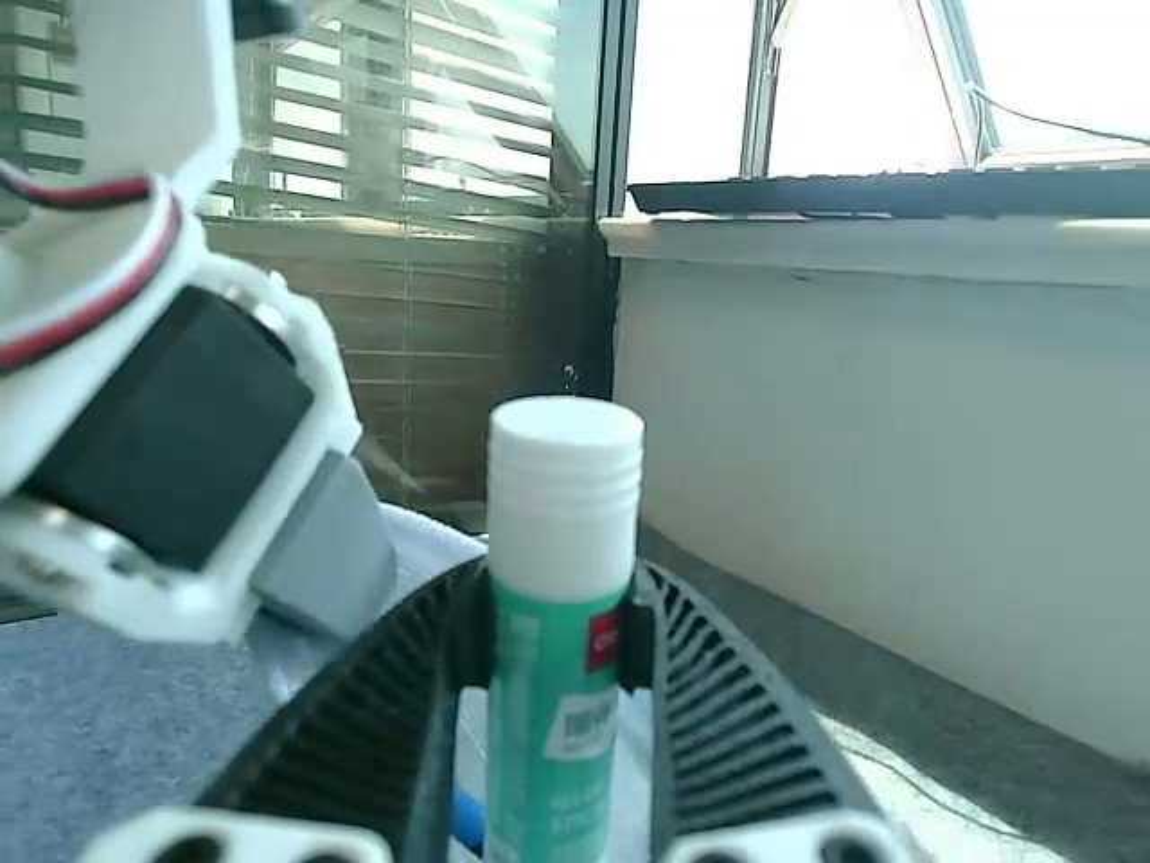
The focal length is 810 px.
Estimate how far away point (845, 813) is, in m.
0.08
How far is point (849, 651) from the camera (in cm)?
51.3
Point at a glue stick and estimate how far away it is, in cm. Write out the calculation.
Pixel: (561, 630)
Edge pixels: (494, 628), (618, 631)
Size in the image = √((618 - 494)² + (631 - 628)²) = 124 px
Physical size ≈ 1.8 cm
Distance from the camera = focal length × physical size / size in the image = 810 × 1.8 / 124 = 11.8 cm
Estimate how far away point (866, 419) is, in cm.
53.3
